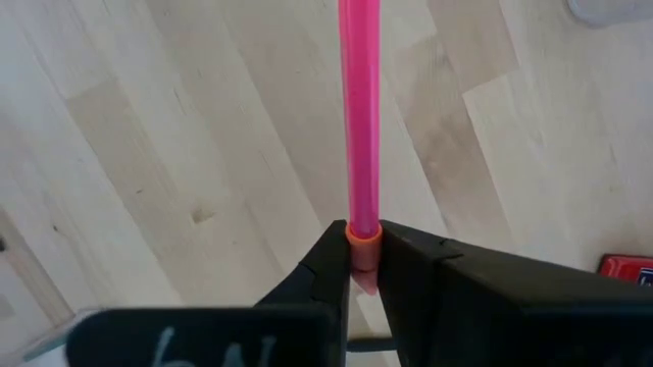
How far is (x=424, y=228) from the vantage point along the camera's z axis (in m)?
0.27

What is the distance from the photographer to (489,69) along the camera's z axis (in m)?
0.25

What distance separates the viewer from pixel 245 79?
0.25 meters

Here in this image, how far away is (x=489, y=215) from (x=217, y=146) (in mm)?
229

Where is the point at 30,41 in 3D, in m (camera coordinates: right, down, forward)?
(-0.224, -0.106, 0.245)

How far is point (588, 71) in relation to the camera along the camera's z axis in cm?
25.0

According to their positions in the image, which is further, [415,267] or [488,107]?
[488,107]

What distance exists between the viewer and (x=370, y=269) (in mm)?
93

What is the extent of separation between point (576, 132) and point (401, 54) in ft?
0.51

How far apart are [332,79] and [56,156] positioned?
23.0cm

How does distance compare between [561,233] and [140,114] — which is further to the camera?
[561,233]

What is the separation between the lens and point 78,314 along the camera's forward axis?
0.29 m

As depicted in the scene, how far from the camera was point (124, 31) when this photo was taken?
243mm

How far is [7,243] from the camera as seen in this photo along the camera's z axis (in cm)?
27.7

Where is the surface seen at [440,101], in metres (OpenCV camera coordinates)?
(0.087, -0.063, 0.254)

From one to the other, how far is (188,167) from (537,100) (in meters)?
0.28

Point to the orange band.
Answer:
(364, 234)

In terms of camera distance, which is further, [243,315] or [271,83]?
[271,83]
